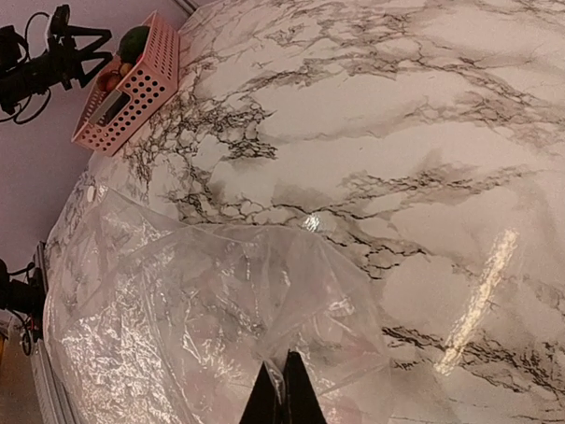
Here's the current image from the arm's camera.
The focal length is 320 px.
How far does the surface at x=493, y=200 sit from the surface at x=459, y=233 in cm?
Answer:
2.9 cm
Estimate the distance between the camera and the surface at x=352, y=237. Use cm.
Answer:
20.3 cm
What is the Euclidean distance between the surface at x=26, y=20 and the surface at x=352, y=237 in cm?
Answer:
80.9 cm
